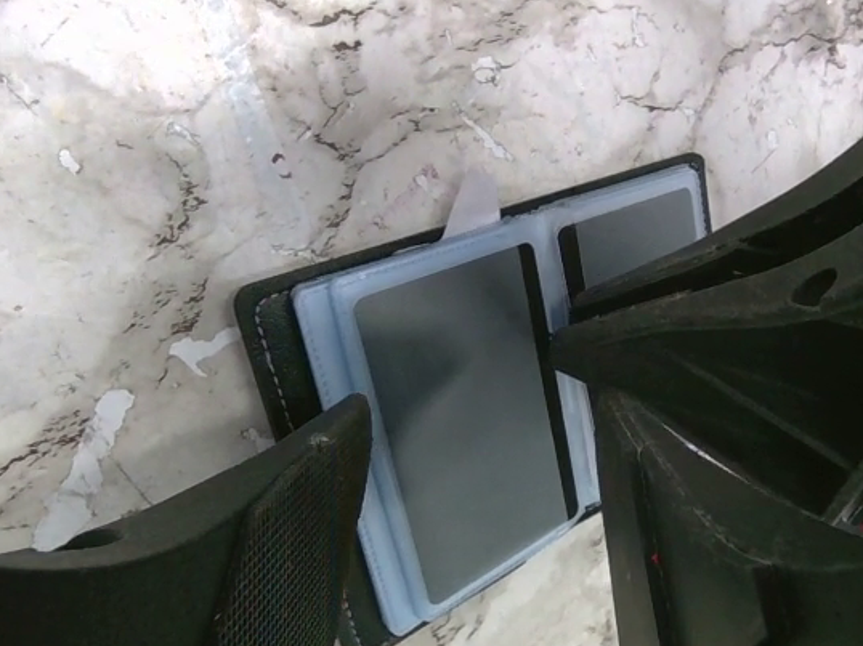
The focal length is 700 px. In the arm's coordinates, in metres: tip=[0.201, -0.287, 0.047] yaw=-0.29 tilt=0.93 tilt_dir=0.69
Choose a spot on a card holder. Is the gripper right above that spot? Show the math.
Card holder: at (413, 323)
Where the gripper would land: (416, 384)
Gap right in the image ≈ 0.000 m
Gap up in the image ≈ 0.015 m
Image right, in the arm's axes = (cos(yaw), sin(yaw)) = (cos(-0.29), sin(-0.29)) = (0.958, -0.286)
Image up, in the arm's axes = (-sin(yaw), cos(yaw)) = (0.286, 0.958)
Move = gap right · image right + gap up · image up = 0.000 · (0.958, -0.286) + 0.015 · (0.286, 0.958) = (0.004, 0.014) m
Goal = tip + move = (0.201, -0.287) + (0.004, 0.014) = (0.205, -0.273) m
Distance to move = √(0.004² + 0.014²) = 0.015 m
Lined up (within 0.02 m)? 0.015 < 0.02, so yes
